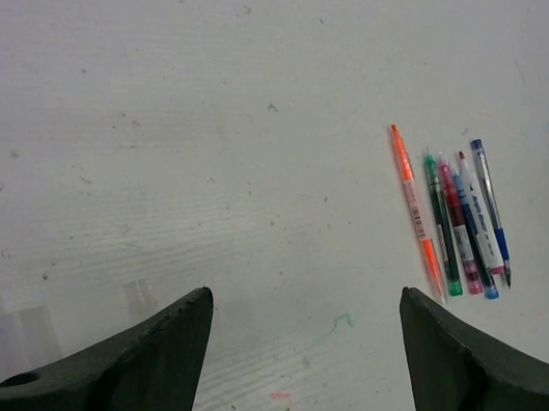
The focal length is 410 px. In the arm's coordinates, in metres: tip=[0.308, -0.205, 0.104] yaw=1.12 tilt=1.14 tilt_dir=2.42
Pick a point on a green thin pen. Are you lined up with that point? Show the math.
Green thin pen: pixel (446, 245)
Spot straight below the gripper: (230, 303)
Error right in the picture ≈ 0.173 m
Error up in the picture ≈ 0.049 m
Picture right, in the arm's axes = (cos(yaw), sin(yaw)) = (cos(1.12), sin(1.12)) = (0.436, 0.900)
Picture up, in the arm's axes = (-sin(yaw), cos(yaw)) = (-0.900, 0.436)
Move = error right · picture right + error up · picture up = 0.173 · (0.436, 0.900) + 0.049 · (-0.900, 0.436) = (0.031, 0.177) m
New position = tip + move = (0.308, -0.205) + (0.031, 0.177) = (0.339, -0.028) m
Distance to move = √(0.031² + 0.177²) = 0.180 m
Lined up (within 0.02 m)? 0.180 ≥ 0.02, so no
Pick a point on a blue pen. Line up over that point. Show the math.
Blue pen: pixel (476, 144)
Spot straight below the gripper: (230, 303)
Error right in the picture ≈ 0.222 m
Error up in the picture ≈ 0.148 m
Picture right, in the arm's axes = (cos(yaw), sin(yaw)) = (cos(1.12), sin(1.12)) = (0.436, 0.900)
Picture up, in the arm's axes = (-sin(yaw), cos(yaw)) = (-0.900, 0.436)
Move = error right · picture right + error up · picture up = 0.222 · (0.436, 0.900) + 0.148 · (-0.900, 0.436) = (-0.036, 0.264) m
New position = tip + move = (0.308, -0.205) + (-0.036, 0.264) = (0.272, 0.059) m
Distance to move = √((-0.036)² + 0.264²) = 0.266 m
Lined up before the move (within 0.02 m)? 0.266 ≥ 0.02, so no
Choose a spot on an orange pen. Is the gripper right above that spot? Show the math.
Orange pen: pixel (412, 194)
Spot straight below the gripper: (230, 303)
Error right in the picture ≈ 0.137 m
Error up in the picture ≈ 0.085 m
Picture right, in the arm's axes = (cos(yaw), sin(yaw)) = (cos(1.12), sin(1.12)) = (0.436, 0.900)
Picture up, in the arm's axes = (-sin(yaw), cos(yaw)) = (-0.900, 0.436)
Move = error right · picture right + error up · picture up = 0.137 · (0.436, 0.900) + 0.085 · (-0.900, 0.436) = (-0.017, 0.160) m
New position = tip + move = (0.308, -0.205) + (-0.017, 0.160) = (0.291, -0.045) m
Distance to move = √((-0.017)² + 0.160²) = 0.161 m
Lined up (within 0.02 m)? 0.161 ≥ 0.02, so no
